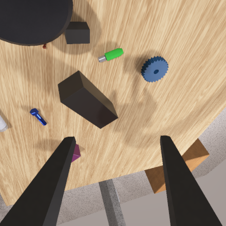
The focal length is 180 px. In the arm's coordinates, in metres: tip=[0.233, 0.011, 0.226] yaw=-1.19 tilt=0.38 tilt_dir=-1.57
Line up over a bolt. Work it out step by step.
Bolt: at (37, 116)
Spot straight below the gripper: (69, 8)
Gap right in the picture: about -0.110 m
Gap up in the picture: about -0.177 m
Picture right, in the arm's axes = (cos(yaw), sin(yaw)) = (cos(-1.19), sin(-1.19)) = (0.372, -0.928)
Picture up, in the arm's axes = (-sin(yaw), cos(yaw)) = (0.928, 0.372)
Move = gap right * picture right + gap up * picture up = -0.110 * (0.372, -0.928) + (-0.177) * (0.928, 0.372) = (-0.205, 0.036) m
Target = tip + move = (0.233, 0.011) + (-0.205, 0.036) = (0.028, 0.047) m
Length of the move = sqrt((-0.205)^2 + 0.036^2) = 0.208 m
Lined up before the move (within 0.02 m)? 0.208 >= 0.02, so no
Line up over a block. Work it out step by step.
Block: at (77, 33)
Spot straight below the gripper: (69, 8)
Gap right in the picture: about 0.001 m
Gap up in the picture: about -0.023 m
Picture right, in the arm's axes = (cos(yaw), sin(yaw)) = (cos(-1.19), sin(-1.19)) = (0.372, -0.928)
Picture up, in the arm's axes = (-sin(yaw), cos(yaw)) = (0.928, 0.372)
Move = gap right * picture right + gap up * picture up = 0.001 * (0.372, -0.928) + (-0.023) * (0.928, 0.372) = (-0.021, -0.009) m
Target = tip + move = (0.233, 0.011) + (-0.021, -0.009) = (0.212, 0.002) m
Length of the move = sqrt((-0.021)^2 + (-0.009)^2) = 0.023 m
Lined up before the move (within 0.02 m)? 0.023 >= 0.02, so no
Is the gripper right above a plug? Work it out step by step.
Plug: at (111, 55)
Spot straight below the gripper: (69, 8)
Gap right in the picture: about 0.045 m
Gap up in the picture: about -0.077 m
Picture right, in the arm's axes = (cos(yaw), sin(yaw)) = (cos(-1.19), sin(-1.19)) = (0.372, -0.928)
Picture up, in the arm's axes = (-sin(yaw), cos(yaw)) = (0.928, 0.372)
Move = gap right * picture right + gap up * picture up = 0.045 * (0.372, -0.928) + (-0.077) * (0.928, 0.372) = (-0.055, -0.070) m
Target = tip + move = (0.233, 0.011) + (-0.055, -0.070) = (0.178, -0.059) m
Length of the move = sqrt((-0.055)^2 + (-0.070)^2) = 0.089 m
Lined up (within 0.02 m)? 0.089 >= 0.02, so no
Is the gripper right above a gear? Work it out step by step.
Gear: at (154, 68)
Spot straight below the gripper: (69, 8)
Gap right in the picture: about 0.132 m
Gap up in the picture: about -0.130 m
Picture right, in the arm's axes = (cos(yaw), sin(yaw)) = (cos(-1.19), sin(-1.19)) = (0.372, -0.928)
Picture up, in the arm's axes = (-sin(yaw), cos(yaw)) = (0.928, 0.372)
Move = gap right * picture right + gap up * picture up = 0.132 * (0.372, -0.928) + (-0.130) * (0.928, 0.372) = (-0.072, -0.171) m
Target = tip + move = (0.233, 0.011) + (-0.072, -0.171) = (0.161, -0.160) m
Length of the move = sqrt((-0.072)^2 + (-0.171)^2) = 0.186 m
Lined up (within 0.02 m)? 0.186 >= 0.02, so no
